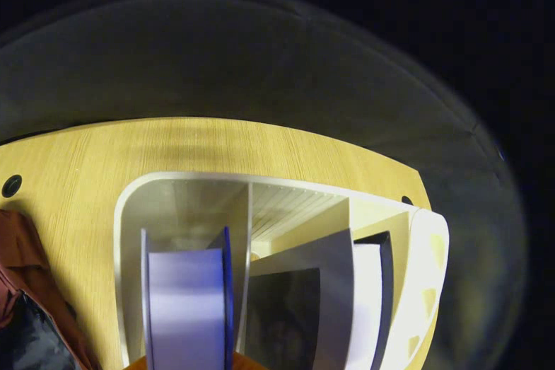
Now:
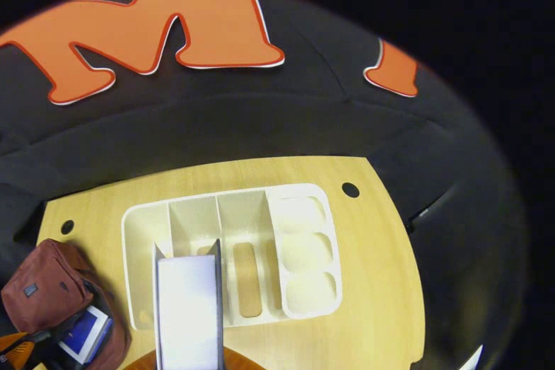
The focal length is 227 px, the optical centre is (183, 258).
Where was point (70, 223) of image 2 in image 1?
[17, 179]
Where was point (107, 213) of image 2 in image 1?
[75, 169]
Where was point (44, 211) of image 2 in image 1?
out of view
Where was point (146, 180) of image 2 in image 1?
[151, 123]
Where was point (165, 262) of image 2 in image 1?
moved
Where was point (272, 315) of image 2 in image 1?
hidden
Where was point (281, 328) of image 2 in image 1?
hidden
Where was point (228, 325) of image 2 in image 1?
hidden
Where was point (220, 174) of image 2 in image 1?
[269, 139]
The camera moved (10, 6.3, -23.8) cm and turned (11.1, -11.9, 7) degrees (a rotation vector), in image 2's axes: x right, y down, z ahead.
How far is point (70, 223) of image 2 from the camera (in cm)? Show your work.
In image 1: (17, 179)
Lens distortion: too large to triangulate
Estimated depth ~ 66.2 cm
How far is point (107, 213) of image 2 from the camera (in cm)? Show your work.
In image 1: (75, 169)
Lens distortion: too large to triangulate
Estimated depth ~ 63.2 cm
